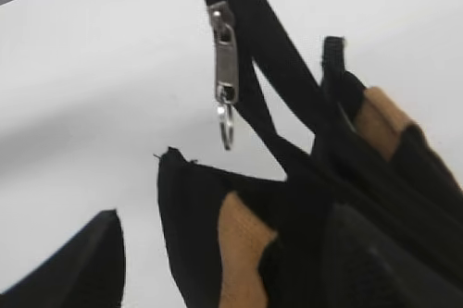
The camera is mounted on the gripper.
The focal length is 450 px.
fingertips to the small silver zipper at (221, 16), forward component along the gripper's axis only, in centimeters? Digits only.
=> 5
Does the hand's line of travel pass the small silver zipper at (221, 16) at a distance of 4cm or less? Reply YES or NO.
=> NO
